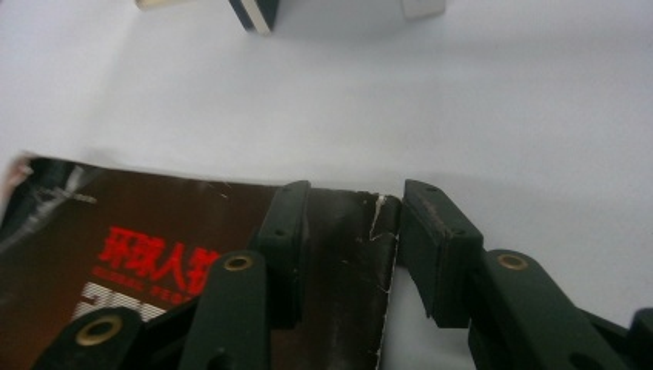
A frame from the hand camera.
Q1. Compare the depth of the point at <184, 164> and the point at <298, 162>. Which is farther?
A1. the point at <184, 164>

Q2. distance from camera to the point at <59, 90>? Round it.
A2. 10 inches

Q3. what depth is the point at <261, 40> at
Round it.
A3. 7 inches

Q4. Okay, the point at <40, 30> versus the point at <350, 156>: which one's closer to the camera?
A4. the point at <350, 156>

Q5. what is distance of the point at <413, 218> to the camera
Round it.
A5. 3 inches

